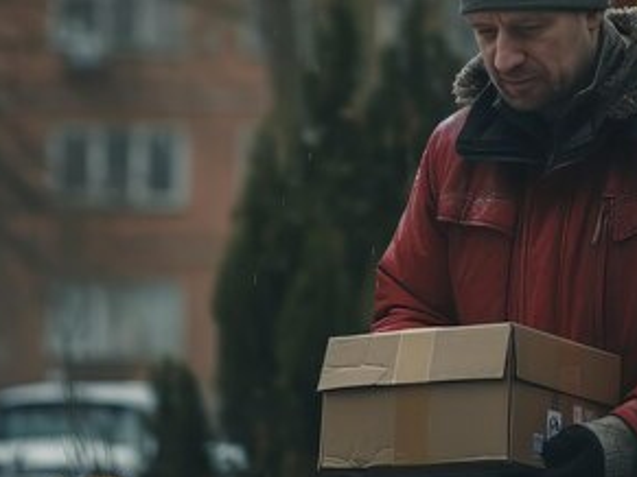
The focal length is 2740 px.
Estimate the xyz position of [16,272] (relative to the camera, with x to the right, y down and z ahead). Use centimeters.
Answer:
(-556, 62, 5078)

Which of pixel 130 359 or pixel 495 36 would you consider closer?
pixel 495 36

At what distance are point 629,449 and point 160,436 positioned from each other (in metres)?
10.4

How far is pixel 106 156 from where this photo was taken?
205 feet

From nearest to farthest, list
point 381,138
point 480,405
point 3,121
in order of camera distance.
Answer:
point 480,405, point 381,138, point 3,121

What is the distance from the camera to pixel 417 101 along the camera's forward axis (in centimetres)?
1411

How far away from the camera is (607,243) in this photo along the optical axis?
4509mm

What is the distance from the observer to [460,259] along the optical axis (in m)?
4.73

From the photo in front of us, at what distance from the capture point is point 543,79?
456cm

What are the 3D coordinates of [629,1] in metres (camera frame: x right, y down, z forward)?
(1.39, -1.07, 12.25)

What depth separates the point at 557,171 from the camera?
181 inches

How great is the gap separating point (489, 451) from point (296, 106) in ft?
62.5

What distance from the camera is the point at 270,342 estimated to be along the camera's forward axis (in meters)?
14.3

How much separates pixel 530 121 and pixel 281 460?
943cm

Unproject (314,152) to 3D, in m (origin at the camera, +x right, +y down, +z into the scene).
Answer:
(-0.02, -0.45, 14.30)

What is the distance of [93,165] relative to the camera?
204 ft

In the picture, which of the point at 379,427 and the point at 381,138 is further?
the point at 381,138

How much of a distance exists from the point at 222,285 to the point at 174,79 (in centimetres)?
4884

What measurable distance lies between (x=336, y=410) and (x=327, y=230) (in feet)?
31.0

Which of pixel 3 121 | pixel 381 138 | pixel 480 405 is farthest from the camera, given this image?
pixel 3 121

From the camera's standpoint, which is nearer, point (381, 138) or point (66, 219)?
point (381, 138)

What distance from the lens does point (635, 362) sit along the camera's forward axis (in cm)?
456

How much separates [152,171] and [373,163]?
49021 millimetres
